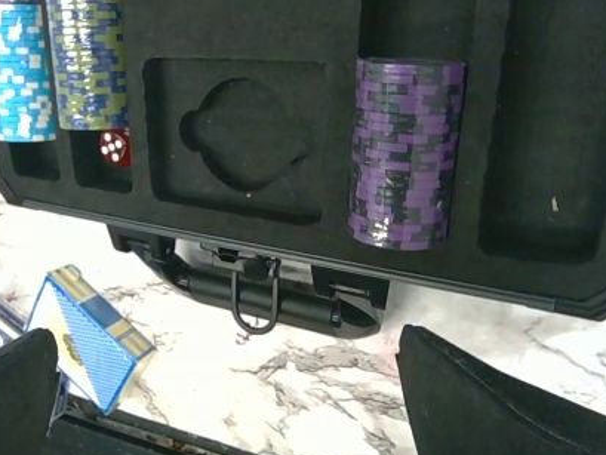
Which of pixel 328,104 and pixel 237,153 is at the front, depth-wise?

pixel 328,104

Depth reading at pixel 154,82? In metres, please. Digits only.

0.274

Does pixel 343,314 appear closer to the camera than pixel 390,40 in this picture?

no

